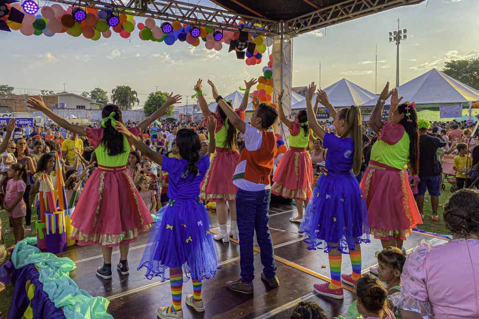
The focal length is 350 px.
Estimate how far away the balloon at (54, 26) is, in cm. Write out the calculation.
Edges: (55, 17), (55, 33)
True size ≈ 29.6 cm
Apparent size = 33 − 17 = 16 px
Depth = focal length × true size / apparent size = 350 × 29.6 / 16 = 647.5 cm
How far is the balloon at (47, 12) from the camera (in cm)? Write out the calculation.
Edges: (40, 12), (54, 12)
True size ≈ 25.2 cm
Apparent size = 54 − 40 = 14 px
Depth = focal length × true size / apparent size = 350 × 25.2 / 14 = 630.0 cm
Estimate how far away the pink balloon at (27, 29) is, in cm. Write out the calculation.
Edges: (19, 30), (34, 30)
True size ≈ 26.6 cm
Apparent size = 34 − 19 = 15 px
Depth = focal length × true size / apparent size = 350 × 26.6 / 15 = 620.7 cm
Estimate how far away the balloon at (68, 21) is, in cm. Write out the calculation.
Edges: (68, 13), (68, 28)
True size ≈ 28.3 cm
Apparent size = 28 − 13 = 15 px
Depth = focal length × true size / apparent size = 350 × 28.3 / 15 = 660.3 cm
